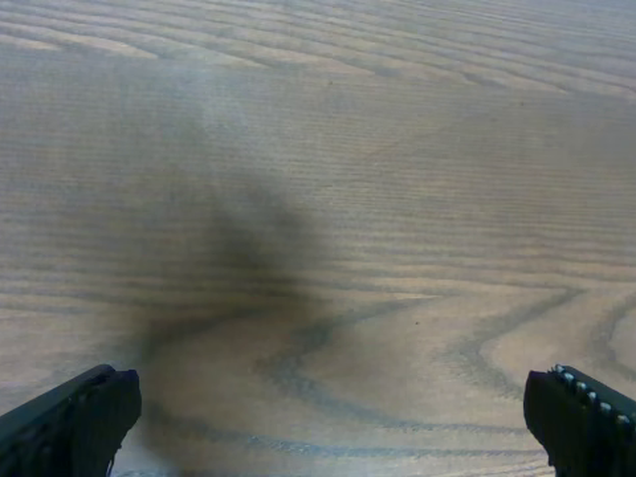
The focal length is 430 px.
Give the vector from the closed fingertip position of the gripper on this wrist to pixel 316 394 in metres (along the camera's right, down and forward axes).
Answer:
(-0.004, 0.050, 0.136)

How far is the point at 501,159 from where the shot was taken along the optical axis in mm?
324

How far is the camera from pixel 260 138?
292 mm

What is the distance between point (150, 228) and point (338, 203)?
115 millimetres

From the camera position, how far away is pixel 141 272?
9.49 inches

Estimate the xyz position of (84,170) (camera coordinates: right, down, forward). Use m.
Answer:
(-0.138, -0.040, 0.260)

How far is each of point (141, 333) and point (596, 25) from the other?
1.647 feet

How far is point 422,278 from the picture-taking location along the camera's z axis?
27.0cm

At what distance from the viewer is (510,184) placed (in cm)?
31.5

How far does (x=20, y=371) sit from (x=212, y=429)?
0.096 m

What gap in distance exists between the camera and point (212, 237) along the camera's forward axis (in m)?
0.256

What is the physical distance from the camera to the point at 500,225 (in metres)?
0.298

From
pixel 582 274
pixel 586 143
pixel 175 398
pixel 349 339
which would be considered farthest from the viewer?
pixel 586 143

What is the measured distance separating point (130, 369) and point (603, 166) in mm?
373

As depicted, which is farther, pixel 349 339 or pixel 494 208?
pixel 494 208

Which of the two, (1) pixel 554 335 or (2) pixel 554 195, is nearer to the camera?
(1) pixel 554 335

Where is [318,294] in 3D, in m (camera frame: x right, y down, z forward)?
(0.001, 0.033, 0.254)

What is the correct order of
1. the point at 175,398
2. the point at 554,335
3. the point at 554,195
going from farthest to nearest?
the point at 554,195 > the point at 554,335 > the point at 175,398

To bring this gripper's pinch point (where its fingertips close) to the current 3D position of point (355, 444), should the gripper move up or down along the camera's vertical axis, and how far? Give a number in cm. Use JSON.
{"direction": "down", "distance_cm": 7.4}

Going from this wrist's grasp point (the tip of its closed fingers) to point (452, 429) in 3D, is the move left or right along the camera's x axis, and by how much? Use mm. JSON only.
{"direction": "right", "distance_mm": 72}

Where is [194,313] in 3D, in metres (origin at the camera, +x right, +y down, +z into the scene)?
(-0.067, 0.041, 0.237)

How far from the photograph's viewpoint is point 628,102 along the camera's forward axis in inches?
15.05

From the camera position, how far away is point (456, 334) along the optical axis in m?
0.258

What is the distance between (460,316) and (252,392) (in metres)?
0.133

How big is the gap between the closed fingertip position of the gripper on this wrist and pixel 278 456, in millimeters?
143

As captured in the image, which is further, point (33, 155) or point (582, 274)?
point (582, 274)

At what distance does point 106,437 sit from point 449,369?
20.6 cm
